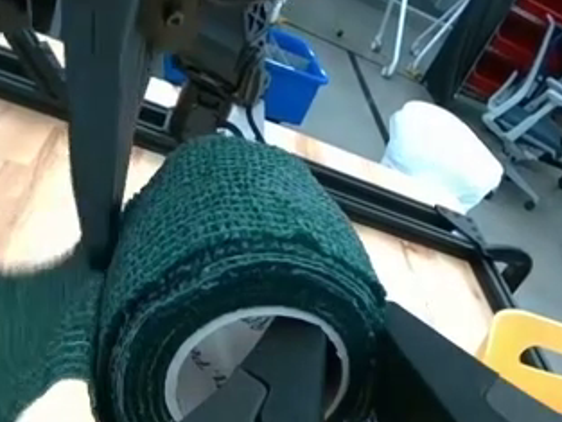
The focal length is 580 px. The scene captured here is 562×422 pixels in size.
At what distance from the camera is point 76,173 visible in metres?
0.113

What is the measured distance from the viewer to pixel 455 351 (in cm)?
8.0

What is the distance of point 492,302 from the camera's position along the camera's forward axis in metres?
0.630

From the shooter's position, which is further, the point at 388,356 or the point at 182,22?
the point at 182,22

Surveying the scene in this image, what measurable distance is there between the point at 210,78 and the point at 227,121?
0.051 meters

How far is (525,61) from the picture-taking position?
4.070 metres

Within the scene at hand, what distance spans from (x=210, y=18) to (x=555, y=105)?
122.14 inches

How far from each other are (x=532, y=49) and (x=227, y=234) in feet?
14.770

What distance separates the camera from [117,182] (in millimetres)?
116

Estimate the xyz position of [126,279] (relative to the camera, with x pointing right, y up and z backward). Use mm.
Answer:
(-24, -11, -92)

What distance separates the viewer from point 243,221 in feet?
0.301

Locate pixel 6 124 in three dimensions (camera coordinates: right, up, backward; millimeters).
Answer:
(-251, 79, -535)

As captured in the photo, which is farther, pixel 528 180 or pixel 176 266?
pixel 528 180

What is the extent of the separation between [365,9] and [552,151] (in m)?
2.206

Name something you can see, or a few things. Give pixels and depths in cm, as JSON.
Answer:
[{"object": "dark green bandage roll", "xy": [228, 284], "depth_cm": 8.6}]

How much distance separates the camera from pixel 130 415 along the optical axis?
9.0 cm

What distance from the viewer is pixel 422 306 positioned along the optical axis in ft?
1.893

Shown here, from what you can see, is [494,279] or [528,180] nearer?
[494,279]
